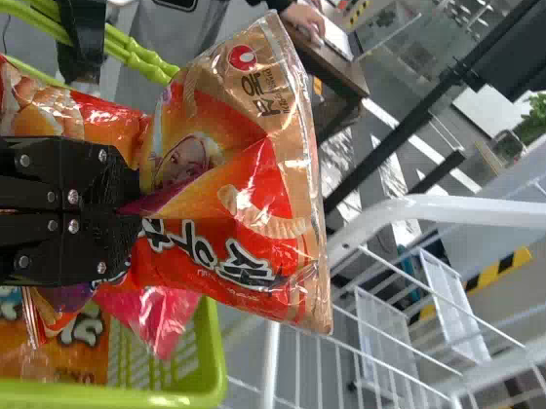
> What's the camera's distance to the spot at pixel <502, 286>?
That's 174.6 centimeters.
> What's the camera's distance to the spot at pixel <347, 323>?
That's 192.3 centimeters.
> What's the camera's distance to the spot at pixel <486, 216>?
That's 29.1 centimeters.
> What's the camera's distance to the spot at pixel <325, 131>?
That's 128.7 centimeters.
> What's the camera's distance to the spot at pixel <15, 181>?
That's 10.6 centimeters.
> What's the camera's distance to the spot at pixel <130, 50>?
That's 27.0 centimeters.
